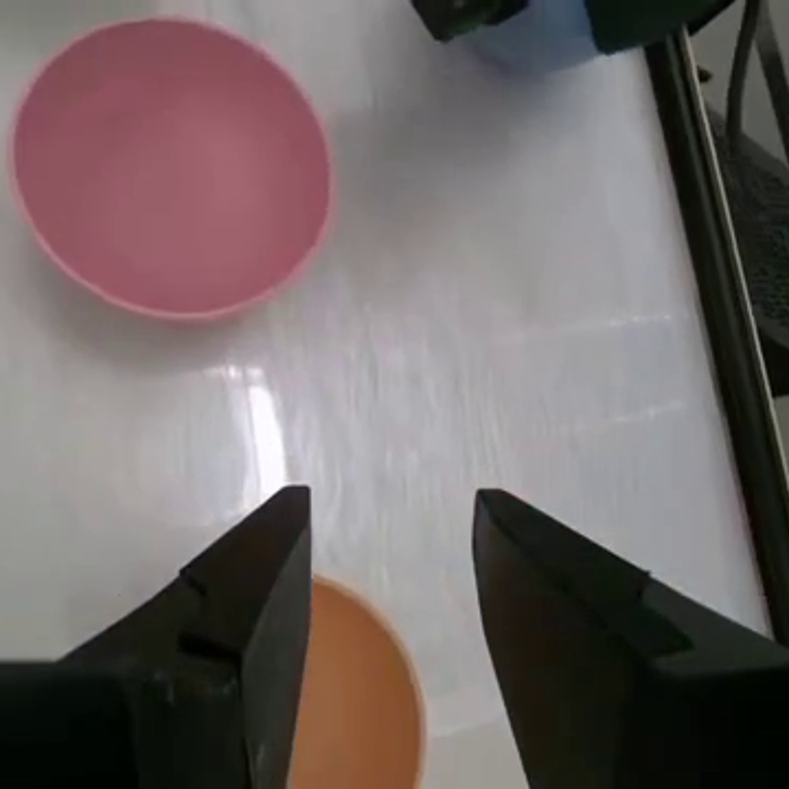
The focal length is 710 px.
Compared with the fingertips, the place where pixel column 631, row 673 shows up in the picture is lower.
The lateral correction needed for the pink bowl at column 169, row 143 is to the left.
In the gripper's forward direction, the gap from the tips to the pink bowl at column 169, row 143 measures 12.7 in.
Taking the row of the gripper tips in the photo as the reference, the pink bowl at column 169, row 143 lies above it.
